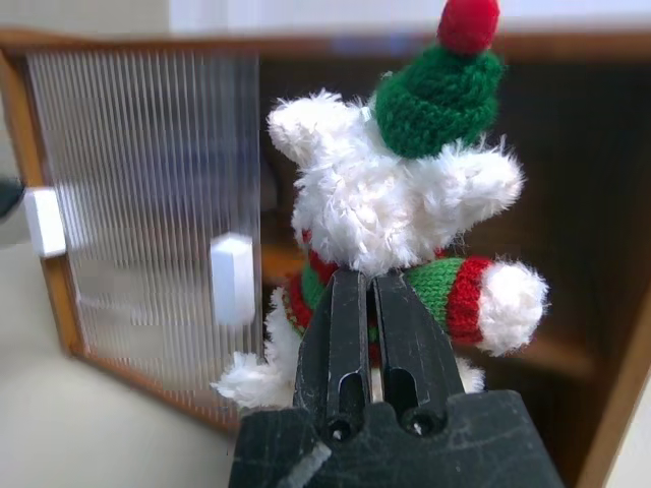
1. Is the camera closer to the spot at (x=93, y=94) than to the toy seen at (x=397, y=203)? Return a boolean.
False
